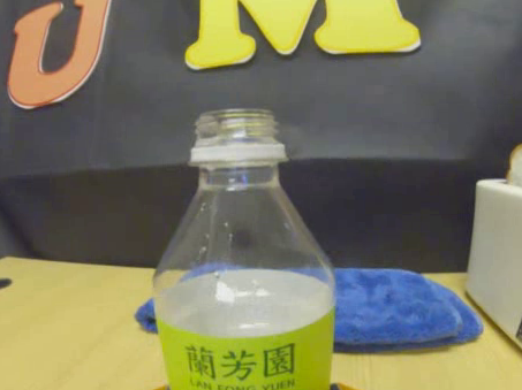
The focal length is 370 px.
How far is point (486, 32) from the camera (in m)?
0.360
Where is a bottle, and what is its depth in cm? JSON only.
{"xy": [241, 282], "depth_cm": 10.1}
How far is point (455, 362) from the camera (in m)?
0.271
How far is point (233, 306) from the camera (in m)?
0.098
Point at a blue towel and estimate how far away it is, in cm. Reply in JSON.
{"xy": [400, 313], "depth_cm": 32.4}
